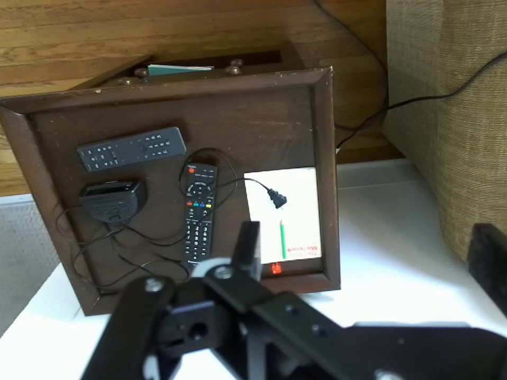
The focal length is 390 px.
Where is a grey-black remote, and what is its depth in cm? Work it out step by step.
Position in the image: (132, 149)
Edge pixels: (81, 159), (182, 139)
Size in the image = sqrt((182 - 81)^2 + (159 - 139)^2) = 103 px
Real size ≈ 17.2 cm
Distance from the camera = focal length * real size / size in the image = 390 * 17.2 / 103 = 65.1 cm
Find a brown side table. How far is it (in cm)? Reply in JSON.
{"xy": [266, 126], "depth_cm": 63.5}
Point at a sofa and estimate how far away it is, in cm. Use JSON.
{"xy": [478, 132], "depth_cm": 64.4}
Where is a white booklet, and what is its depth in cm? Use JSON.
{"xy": [298, 221], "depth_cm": 70.8}
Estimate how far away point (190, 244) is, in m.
0.700
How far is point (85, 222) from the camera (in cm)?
69.8
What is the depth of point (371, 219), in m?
1.027
